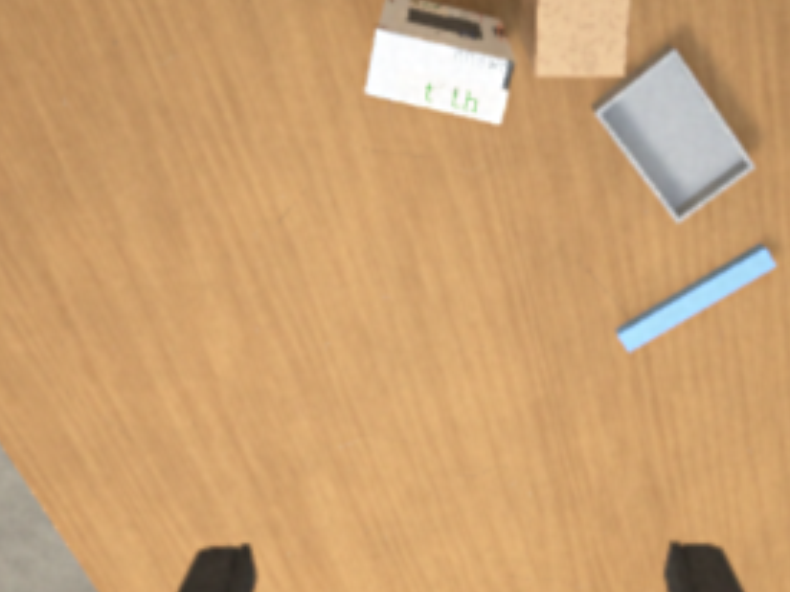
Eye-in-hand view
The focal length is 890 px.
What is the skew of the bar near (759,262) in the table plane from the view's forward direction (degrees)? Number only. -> 48
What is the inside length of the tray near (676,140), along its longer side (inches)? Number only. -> 2.9
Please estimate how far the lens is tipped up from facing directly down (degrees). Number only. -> 26
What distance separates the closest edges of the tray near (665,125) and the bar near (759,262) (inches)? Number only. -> 1.8
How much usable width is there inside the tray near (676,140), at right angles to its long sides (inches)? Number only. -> 1.7
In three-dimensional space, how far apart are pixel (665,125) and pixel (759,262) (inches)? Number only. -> 3.8
